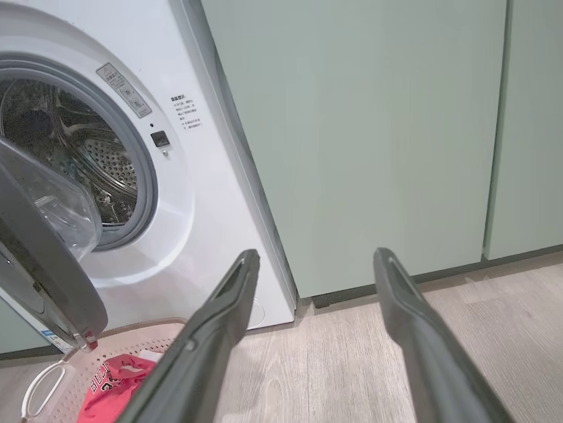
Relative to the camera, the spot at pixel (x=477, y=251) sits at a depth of 57.1 cm.
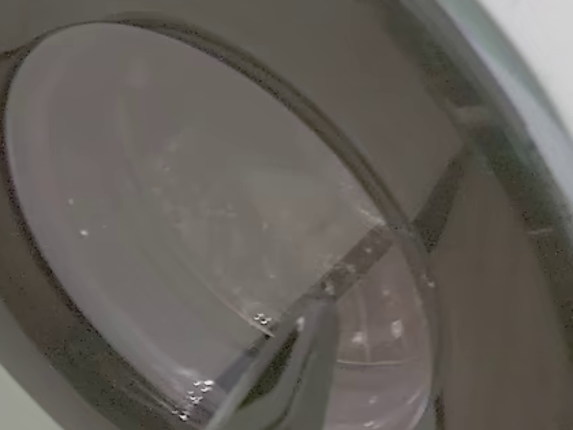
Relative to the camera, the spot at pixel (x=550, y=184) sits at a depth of 23.9 cm.
